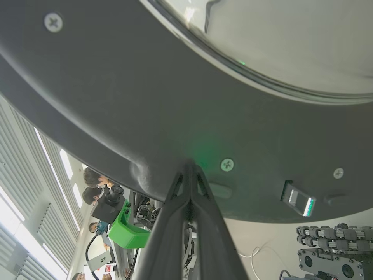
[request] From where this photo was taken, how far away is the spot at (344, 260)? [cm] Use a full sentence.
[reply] From the lens, the spot at (344, 260) is about 30.4 cm away.
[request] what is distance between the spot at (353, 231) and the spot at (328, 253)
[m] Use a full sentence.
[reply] The actual distance between the spot at (353, 231) and the spot at (328, 253) is close to 0.064 m.
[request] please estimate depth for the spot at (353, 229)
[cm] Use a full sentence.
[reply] Seen from the camera, the spot at (353, 229) lies at a depth of 31.0 cm.
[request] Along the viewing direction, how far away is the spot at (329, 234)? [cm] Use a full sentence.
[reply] The spot at (329, 234) appears at a camera distance of 33.1 cm.
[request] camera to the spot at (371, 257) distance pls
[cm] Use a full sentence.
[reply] The z-distance from the camera to the spot at (371, 257) is 28.7 cm.
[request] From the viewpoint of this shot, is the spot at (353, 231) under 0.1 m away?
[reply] No.
